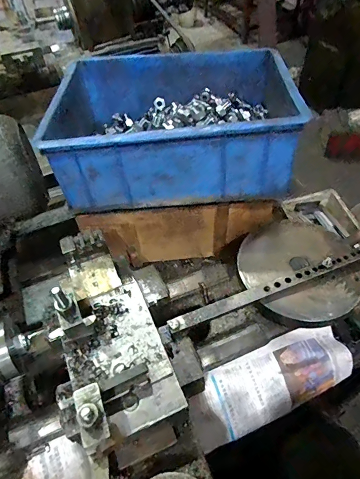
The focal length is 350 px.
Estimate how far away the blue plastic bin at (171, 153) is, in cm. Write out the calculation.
Edges: (34, 139), (311, 119)
Actual size ≈ 49.8 cm
Apparent size = √((311 − 34)² + (139 − 119)²) = 278 px
Distance = focal length × actual size / apparent size = 350 × 49.8 / 278 = 62.7 cm
